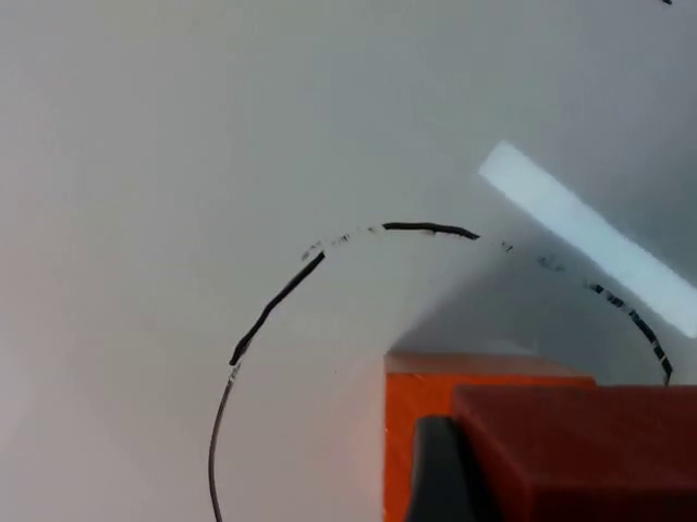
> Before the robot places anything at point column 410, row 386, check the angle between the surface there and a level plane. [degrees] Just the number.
5
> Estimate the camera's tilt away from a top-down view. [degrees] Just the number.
5
